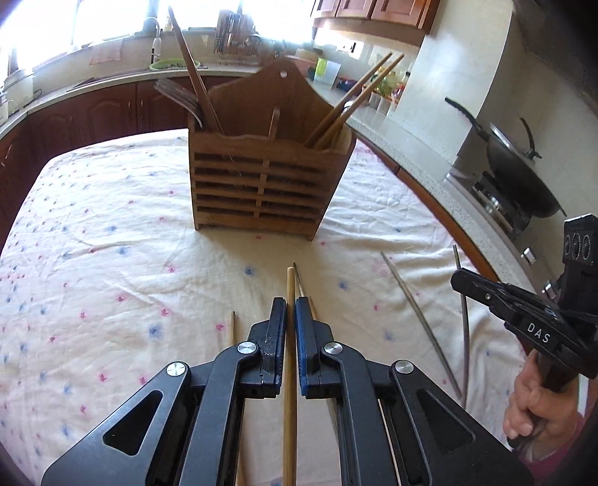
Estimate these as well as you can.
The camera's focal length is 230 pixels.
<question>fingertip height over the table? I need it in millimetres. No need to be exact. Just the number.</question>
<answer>71</answer>
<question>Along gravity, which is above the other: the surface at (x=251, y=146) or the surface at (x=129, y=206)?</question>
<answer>surface at (x=251, y=146)</answer>
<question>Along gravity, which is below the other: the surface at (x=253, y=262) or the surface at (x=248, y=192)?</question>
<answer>surface at (x=253, y=262)</answer>
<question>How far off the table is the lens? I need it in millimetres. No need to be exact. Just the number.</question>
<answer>189</answer>
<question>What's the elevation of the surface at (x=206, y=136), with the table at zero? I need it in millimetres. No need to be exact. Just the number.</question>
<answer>109</answer>
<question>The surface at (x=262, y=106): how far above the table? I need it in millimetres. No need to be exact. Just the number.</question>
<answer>127</answer>
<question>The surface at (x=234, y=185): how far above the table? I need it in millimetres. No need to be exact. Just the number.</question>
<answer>59</answer>
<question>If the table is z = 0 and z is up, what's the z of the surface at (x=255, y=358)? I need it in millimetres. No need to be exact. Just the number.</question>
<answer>106</answer>
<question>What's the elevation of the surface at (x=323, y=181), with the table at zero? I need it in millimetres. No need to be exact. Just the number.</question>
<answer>80</answer>
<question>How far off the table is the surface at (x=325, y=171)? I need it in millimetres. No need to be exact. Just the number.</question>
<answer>91</answer>
